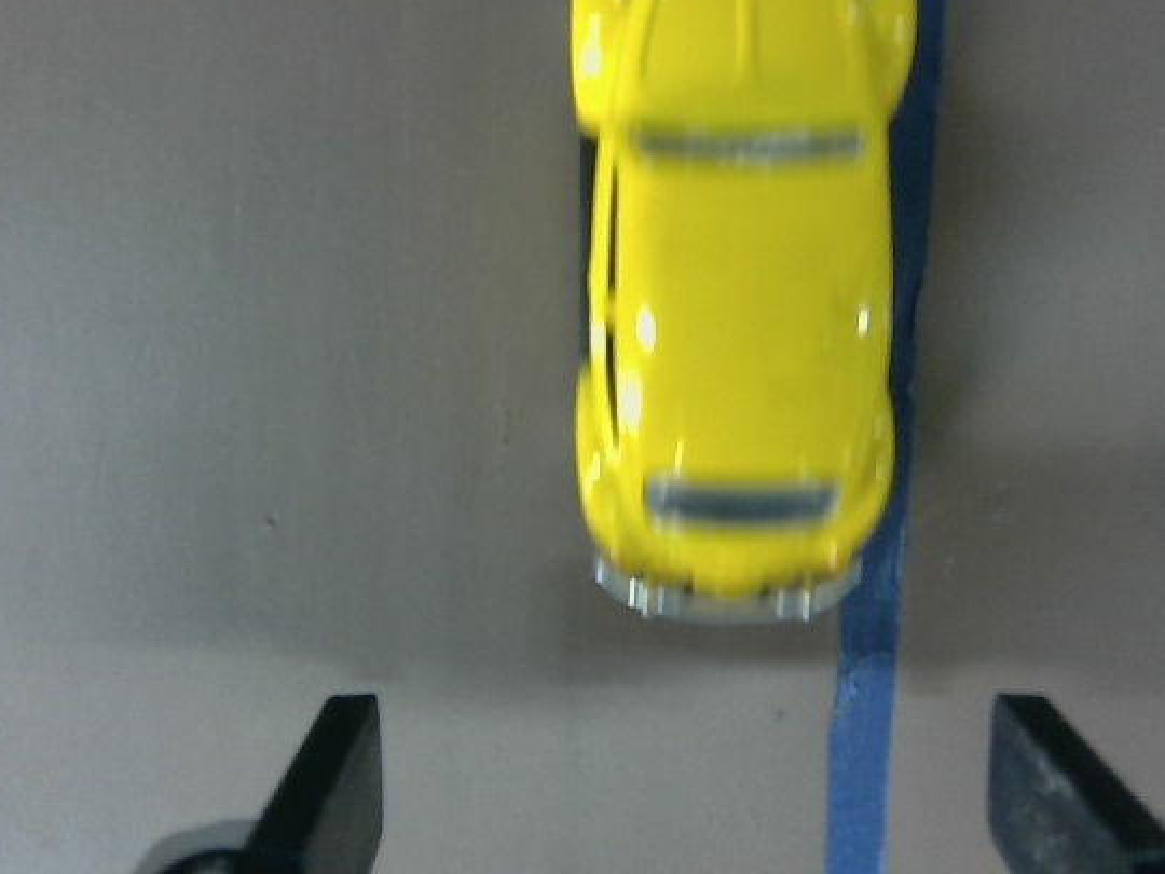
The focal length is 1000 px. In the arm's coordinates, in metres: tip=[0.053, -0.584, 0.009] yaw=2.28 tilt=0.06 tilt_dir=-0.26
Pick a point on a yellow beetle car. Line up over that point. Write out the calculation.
Yellow beetle car: at (747, 5)
Going straight down, the gripper lands at: (676, 675)
Offset right in the image ~ 0.007 m
Offset up in the image ~ 0.107 m
Image right, in the arm's axes = (cos(yaw), sin(yaw)) = (cos(2.28), sin(2.28)) = (-0.651, 0.759)
Image up, in the arm's axes = (-sin(yaw), cos(yaw)) = (-0.759, -0.651)
Move = offset right * image right + offset up * image up = 0.007 * (-0.651, 0.759) + 0.107 * (-0.759, -0.651) = (-0.086, -0.064) m
Goal = tip + move = (0.053, -0.584) + (-0.086, -0.064) = (-0.033, -0.648) m
Length of the move = sqrt((-0.086)**2 + (-0.064)**2) = 0.107 m
Lined up before moving (within 0.02 m)? 0.107 >= 0.02, so no
